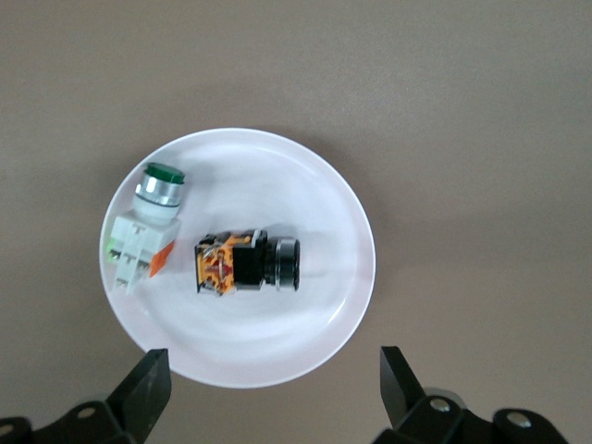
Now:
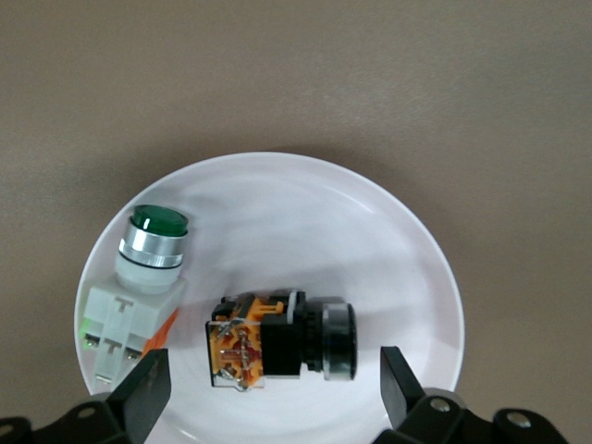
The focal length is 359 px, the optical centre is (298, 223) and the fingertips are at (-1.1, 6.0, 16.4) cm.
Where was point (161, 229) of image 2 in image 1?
[166, 178]
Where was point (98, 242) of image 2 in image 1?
[120, 188]
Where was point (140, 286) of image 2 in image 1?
[150, 217]
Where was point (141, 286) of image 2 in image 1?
[150, 218]
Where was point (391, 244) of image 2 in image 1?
[331, 202]
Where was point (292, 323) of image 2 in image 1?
[254, 247]
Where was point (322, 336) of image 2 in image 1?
[275, 259]
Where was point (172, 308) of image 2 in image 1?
[171, 238]
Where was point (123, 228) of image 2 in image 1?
[139, 177]
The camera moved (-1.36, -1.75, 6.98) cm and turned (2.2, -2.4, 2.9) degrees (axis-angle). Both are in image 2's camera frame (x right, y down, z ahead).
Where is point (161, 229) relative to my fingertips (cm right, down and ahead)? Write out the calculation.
In image 1: (166, 178)
Lens distortion: small
Corrected for the turn = (166, 178) rotated by (-2.2, 2.4, -2.9) degrees = (182, 199)
Parallax in y = 199 - 229 = -30 px
Pixels from centre = 199 - 223 = -24 px
Depth = (focal length * move down - pixels from centre * move ahead) / parallax = (359 * (-1.75) - (-24) * 6.98) / (-30) = (-628.25 - (-167.52)) / (-30) = -460.73 / (-30) = 15.4 cm
Right of the camera = (x - centre x) * depth / focal length = (161 - 298) * 15.4 / 359 = -5.9 cm
Down from the camera = (y - centre y) * depth / focal length = (229 - 223) * 15.4 / 359 = 0.3 cm
Offset = (right, down, depth) - fingertips = (-5.9, 0.3, 15.4) - (-1.1, 6.0, 16.4) = (-4.8, -5.7, -1.0) cm
Is that point where the fingertips would close? no
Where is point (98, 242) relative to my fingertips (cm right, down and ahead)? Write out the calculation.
In image 1: (120, 188)
Lens distortion: small
Corrected for the turn = (120, 188) rotated by (-2.2, 2.4, -2.9) degrees = (138, 211)
Parallax in x = 138 - 98 = 40 px
Pixels from centre = 138 - 298 = -160 px
Depth = (focal length * move right - pixels from centre * move ahead) / parallax = (359 * (-1.36) - (-160) * 6.98) / 40 = (-488.24 - (-1116.8)) / 40 = 628.56 / 40 = 15.7 cm
Right of the camera = (x - centre x) * depth / focal length = (98 - 298) * 15.7 / 359 = -8.7 cm
Down from the camera = (y - centre y) * depth / focal length = (242 - 223) * 15.7 / 359 = 0.8 cm
Offset = (right, down, depth) - fingertips = (-8.7, 0.8, 15.7) - (-1.1, 6.0, 16.4) = (-7.6, -5.2, -0.7) cm
Is that point where the fingertips would close? no
